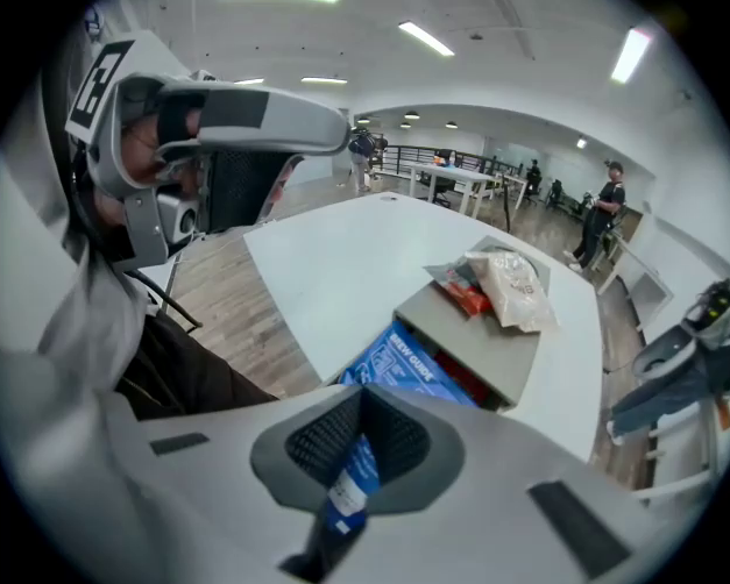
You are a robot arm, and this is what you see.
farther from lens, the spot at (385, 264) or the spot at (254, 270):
spot at (254, 270)
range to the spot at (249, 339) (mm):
1037
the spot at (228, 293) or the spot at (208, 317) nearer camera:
spot at (208, 317)
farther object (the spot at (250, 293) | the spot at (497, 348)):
spot at (250, 293)
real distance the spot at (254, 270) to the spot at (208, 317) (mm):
621
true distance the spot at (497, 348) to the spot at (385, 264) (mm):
222
